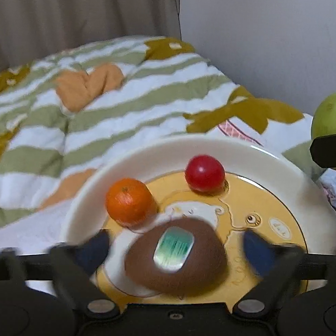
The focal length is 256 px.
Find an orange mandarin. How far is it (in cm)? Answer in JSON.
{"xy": [128, 199], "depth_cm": 18.4}
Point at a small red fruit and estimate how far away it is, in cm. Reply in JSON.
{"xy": [204, 172], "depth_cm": 20.7}
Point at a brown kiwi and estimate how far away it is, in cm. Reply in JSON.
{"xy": [176, 260], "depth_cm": 13.6}
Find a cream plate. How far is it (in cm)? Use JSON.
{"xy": [262, 156], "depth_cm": 21.4}
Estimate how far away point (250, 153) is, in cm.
21.8
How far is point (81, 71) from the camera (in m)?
0.735
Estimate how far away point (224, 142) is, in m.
0.222
